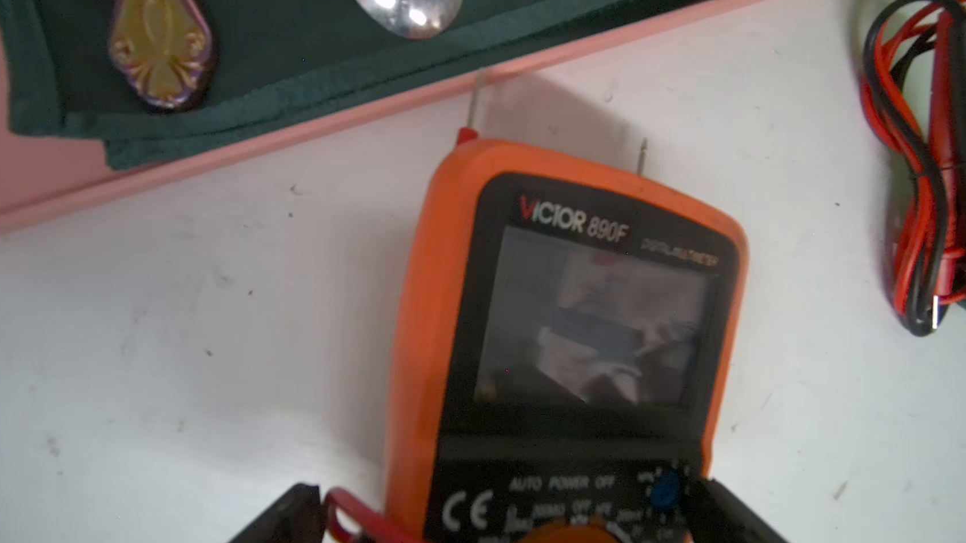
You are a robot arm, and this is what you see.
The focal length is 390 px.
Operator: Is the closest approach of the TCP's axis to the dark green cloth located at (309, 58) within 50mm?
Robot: No
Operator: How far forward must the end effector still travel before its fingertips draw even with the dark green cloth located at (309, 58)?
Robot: Approx. 66mm
